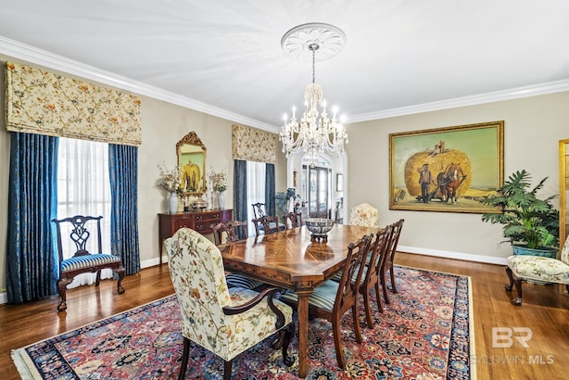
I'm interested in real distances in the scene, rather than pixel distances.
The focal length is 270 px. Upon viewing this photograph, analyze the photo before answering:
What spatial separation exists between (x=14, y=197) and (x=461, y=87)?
6103mm

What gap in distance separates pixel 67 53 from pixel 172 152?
1842mm

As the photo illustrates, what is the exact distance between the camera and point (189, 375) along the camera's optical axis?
6.09 ft

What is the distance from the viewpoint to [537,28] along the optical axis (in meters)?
2.57

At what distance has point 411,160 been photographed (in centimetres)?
519

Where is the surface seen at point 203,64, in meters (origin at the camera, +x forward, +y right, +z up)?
(3.41, -1.03, 1.60)

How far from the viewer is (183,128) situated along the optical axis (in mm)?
4772

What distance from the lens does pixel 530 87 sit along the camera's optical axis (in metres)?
4.09

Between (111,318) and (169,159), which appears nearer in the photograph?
(111,318)

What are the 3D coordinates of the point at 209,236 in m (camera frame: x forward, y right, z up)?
(5.20, -1.45, -0.91)

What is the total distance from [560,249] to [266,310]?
4.08 m

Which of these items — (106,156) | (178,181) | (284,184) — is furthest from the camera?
(284,184)

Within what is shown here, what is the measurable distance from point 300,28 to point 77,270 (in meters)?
3.48

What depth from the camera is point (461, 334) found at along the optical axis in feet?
7.64

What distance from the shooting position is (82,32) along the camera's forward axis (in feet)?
9.03

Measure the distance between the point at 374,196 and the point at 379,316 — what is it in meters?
3.30

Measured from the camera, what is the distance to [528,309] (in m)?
2.82

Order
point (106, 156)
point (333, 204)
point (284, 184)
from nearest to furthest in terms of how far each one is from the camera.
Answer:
point (106, 156), point (284, 184), point (333, 204)

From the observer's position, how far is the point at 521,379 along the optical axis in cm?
178

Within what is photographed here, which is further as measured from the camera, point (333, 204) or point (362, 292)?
point (333, 204)

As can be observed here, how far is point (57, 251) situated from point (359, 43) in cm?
426

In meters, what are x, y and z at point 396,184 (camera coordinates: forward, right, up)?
(5.37, 2.27, 0.10)

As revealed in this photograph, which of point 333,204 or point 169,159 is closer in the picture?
point 169,159
